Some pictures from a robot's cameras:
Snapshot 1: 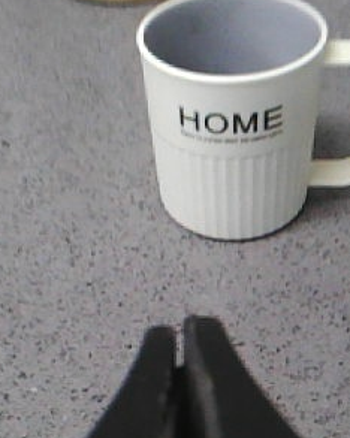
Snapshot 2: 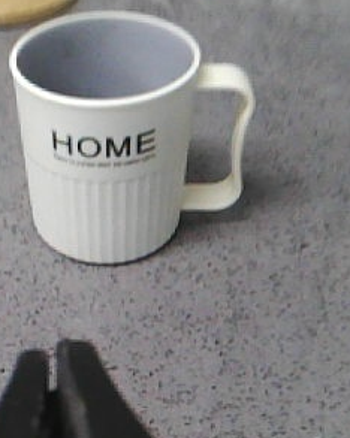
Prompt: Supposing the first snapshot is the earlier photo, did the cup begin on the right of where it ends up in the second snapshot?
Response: Yes

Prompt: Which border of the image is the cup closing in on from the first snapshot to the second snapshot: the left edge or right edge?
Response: Left edge

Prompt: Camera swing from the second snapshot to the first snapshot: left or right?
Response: Left

